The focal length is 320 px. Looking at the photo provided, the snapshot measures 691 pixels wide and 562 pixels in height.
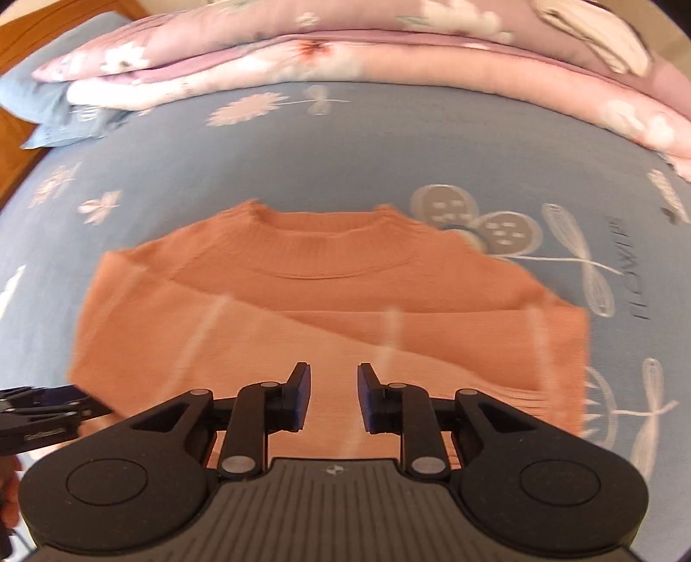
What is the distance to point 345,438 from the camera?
18.4cm

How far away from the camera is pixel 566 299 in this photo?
9.37 inches

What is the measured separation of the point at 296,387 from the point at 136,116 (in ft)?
2.858

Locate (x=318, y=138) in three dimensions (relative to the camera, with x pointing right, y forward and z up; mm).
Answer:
(-26, 402, 220)

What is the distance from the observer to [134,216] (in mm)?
374

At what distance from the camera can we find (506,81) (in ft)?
1.318

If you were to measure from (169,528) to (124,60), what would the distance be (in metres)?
0.888

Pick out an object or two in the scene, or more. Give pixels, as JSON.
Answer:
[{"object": "blue pillow", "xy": [52, 113]}]

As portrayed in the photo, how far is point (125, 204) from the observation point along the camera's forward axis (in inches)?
15.59

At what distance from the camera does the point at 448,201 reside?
0.313 meters

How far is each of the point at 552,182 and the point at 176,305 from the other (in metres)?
0.435

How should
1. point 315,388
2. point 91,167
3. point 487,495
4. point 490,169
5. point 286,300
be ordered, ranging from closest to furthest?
1. point 487,495
2. point 315,388
3. point 286,300
4. point 490,169
5. point 91,167

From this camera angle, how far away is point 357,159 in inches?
14.36

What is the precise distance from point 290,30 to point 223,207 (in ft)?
1.278

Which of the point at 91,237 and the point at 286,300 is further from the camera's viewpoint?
the point at 91,237

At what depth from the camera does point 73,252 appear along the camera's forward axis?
0.365 metres

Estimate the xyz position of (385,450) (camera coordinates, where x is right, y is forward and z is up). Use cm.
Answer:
(2.8, 17.2, -8.8)

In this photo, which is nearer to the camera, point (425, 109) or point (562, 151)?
point (562, 151)
